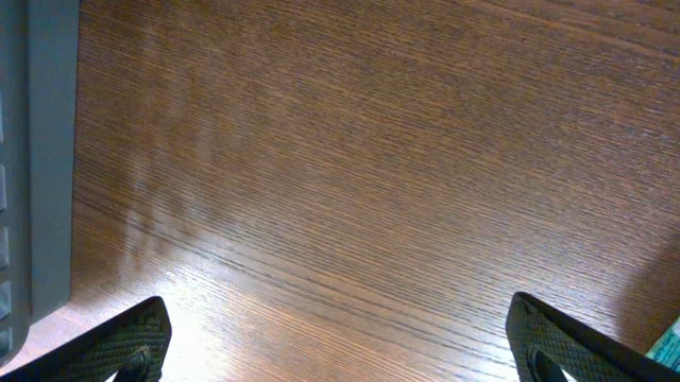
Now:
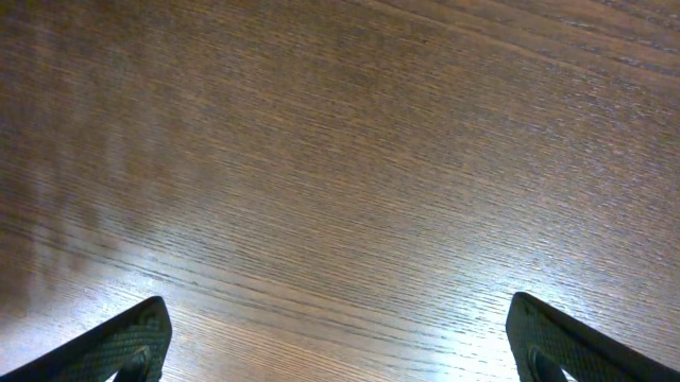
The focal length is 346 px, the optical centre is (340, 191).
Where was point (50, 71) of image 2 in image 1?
[154, 70]
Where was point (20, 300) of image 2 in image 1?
[112, 277]
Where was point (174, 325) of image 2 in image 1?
[244, 313]
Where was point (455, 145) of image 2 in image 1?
[549, 150]
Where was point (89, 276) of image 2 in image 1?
[172, 260]
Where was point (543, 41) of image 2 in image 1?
[665, 37]
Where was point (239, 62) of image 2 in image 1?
[328, 60]
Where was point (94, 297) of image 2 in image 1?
[174, 280]
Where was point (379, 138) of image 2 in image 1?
[466, 139]
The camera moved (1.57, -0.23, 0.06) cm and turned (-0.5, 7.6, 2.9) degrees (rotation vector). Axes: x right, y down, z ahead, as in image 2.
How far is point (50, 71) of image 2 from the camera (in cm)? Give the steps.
In image 1: (154, 70)
Lens distortion: small
With the camera's turn undone = (154, 70) rotated by (0.5, -7.6, -2.9) degrees = (82, 67)
Disparity in x = 82 - 50 = 32 px
Pixels from centre = 82 - 340 = -258 px
Depth = (focal length × move right - pixels from centre × move ahead) / disparity = (346 × 1.57 - (-258) × 0.06) / 32 = (543.22 - (-15.48)) / 32 = 558.7 / 32 = 17.5 cm
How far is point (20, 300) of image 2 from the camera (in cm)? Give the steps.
In image 1: (112, 277)
Lens distortion: small
With the camera's turn undone = (112, 277) rotated by (0.5, -7.6, -2.9) degrees = (45, 296)
Disparity in x = 45 - 20 = 25 px
Pixels from centre = 45 - 340 = -295 px
Depth = (focal length × move right - pixels from centre × move ahead) / disparity = (346 × 1.57 - (-295) × 0.06) / 25 = (543.22 - (-17.7)) / 25 = 560.92 / 25 = 22.4 cm
